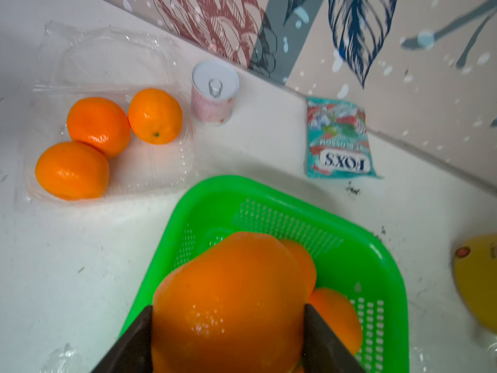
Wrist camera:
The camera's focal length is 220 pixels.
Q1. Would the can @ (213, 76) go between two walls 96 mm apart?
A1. yes

